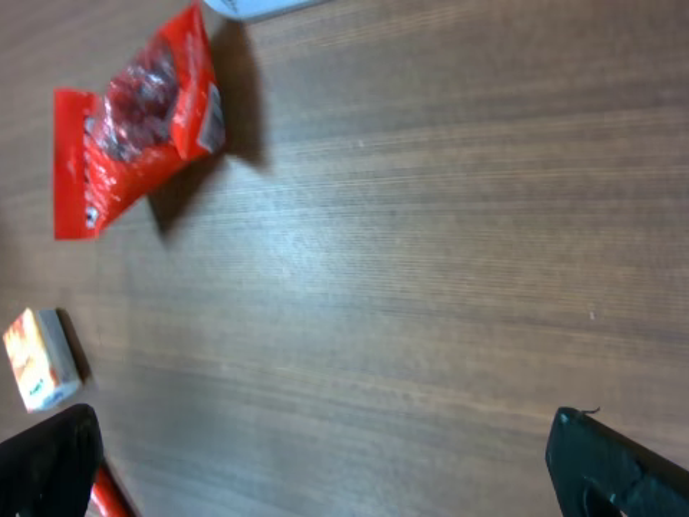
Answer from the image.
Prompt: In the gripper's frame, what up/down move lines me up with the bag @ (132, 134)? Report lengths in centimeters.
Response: up 2.1 cm

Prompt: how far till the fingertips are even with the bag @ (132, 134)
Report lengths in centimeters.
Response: 22.6 cm

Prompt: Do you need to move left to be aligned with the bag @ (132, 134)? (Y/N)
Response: Y

